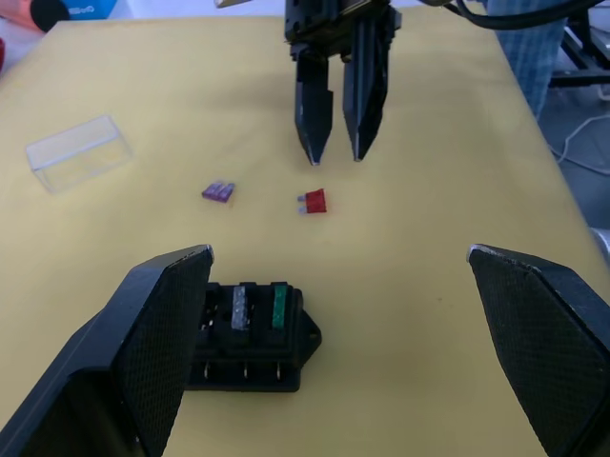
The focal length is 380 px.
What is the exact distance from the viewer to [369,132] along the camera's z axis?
213 mm

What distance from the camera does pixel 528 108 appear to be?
0.296 meters

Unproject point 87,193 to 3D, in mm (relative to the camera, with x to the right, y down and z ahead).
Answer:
(-161, -23, 275)

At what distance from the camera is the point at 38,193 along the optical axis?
281 mm

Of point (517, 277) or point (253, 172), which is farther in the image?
point (253, 172)

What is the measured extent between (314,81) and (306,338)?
16.3 cm

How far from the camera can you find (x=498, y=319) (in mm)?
88

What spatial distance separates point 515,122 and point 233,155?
0.714 feet

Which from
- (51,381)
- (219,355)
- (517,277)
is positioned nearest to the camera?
(51,381)

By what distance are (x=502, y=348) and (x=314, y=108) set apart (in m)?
0.194

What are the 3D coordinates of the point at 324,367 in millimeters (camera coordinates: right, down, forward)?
(10, 70, 181)

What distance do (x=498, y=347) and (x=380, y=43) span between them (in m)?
0.180

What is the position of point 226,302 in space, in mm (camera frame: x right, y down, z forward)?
(-37, 37, 178)

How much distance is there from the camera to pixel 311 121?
0.793 feet

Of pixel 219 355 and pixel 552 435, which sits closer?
pixel 552 435

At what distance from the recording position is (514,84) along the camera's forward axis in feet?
1.041

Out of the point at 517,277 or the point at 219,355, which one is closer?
the point at 517,277

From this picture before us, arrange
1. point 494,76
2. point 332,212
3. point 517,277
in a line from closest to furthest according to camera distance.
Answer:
point 517,277, point 332,212, point 494,76

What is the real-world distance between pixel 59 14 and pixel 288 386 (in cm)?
55.4

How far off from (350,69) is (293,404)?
0.586ft

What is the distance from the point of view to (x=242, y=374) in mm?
170

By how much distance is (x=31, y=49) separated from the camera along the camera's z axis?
0.457m

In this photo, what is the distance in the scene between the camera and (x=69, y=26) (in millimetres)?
485
